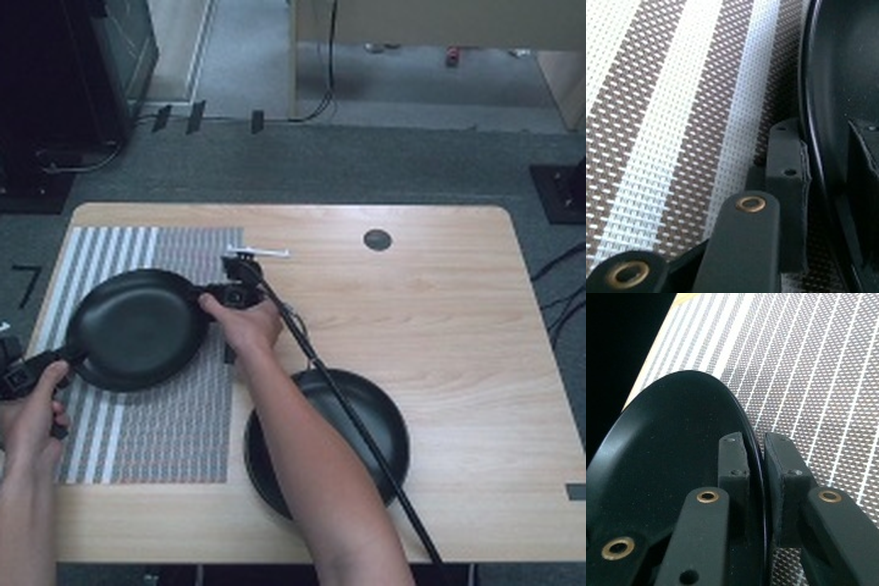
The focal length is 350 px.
### Can you tell how far point x=778, y=173 is from the camera, in cm? Don't use digits.
Seven centimetres

### Can you tell how far point x=718, y=3 is from the camera, in cm? Don't use digits.
Twelve centimetres

### Can you tell how far point x=746, y=90 is from the camera, in cm? Don't use digits.
Twelve centimetres

### Can you tell how far point x=728, y=91 is from the camera, in cm? Don't use digits.
Eleven centimetres

